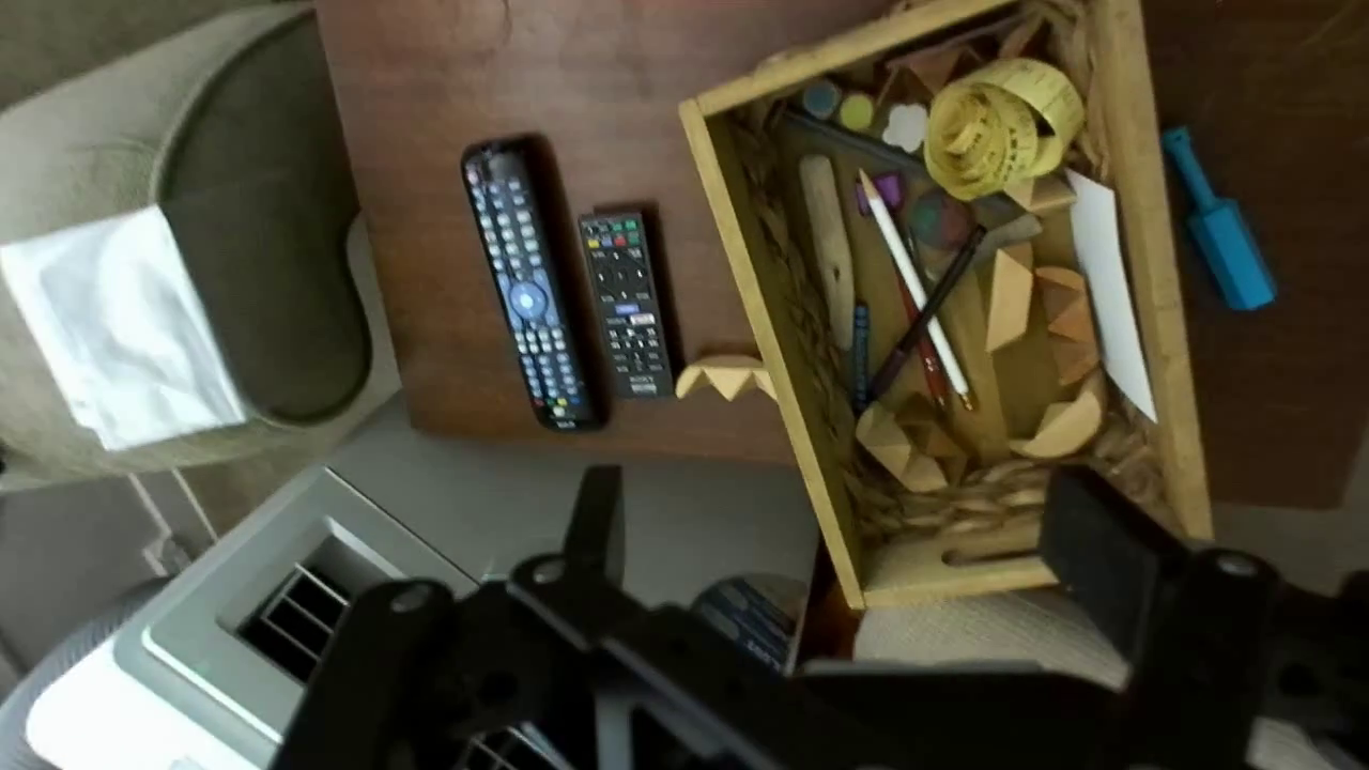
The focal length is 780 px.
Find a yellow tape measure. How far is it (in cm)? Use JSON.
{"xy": [990, 151], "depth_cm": 41.3}
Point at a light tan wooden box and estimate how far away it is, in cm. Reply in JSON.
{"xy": [895, 573], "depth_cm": 48.1}
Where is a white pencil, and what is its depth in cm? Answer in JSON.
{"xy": [872, 190], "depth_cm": 46.1}
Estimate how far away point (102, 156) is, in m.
0.51
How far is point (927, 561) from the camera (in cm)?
47.9
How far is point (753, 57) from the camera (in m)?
0.47
